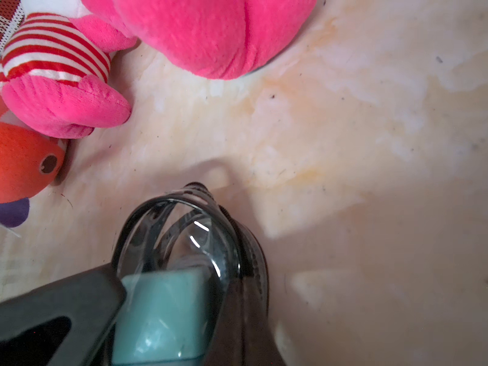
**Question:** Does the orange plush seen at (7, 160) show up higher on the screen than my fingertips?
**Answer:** Yes.

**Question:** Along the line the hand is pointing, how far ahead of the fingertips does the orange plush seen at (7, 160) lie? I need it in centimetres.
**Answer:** The orange plush seen at (7, 160): 12.2 cm.

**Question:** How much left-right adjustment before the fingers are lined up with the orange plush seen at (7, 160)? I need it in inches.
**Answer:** 9.0 in to the left, more or less.

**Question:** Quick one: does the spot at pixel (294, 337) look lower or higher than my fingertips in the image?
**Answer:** In the image, the spot at pixel (294, 337) appears lower than the fingertips.

